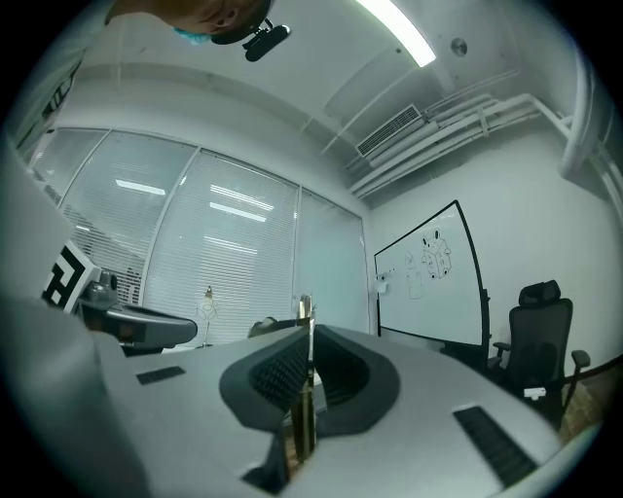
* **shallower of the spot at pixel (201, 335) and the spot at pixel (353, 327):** spot at pixel (201, 335)
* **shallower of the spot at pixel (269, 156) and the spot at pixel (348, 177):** spot at pixel (269, 156)
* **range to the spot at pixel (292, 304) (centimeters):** 118.7
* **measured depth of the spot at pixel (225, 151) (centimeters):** 110.0
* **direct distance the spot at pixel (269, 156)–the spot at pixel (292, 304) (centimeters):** 153.7
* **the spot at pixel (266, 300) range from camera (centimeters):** 107.5
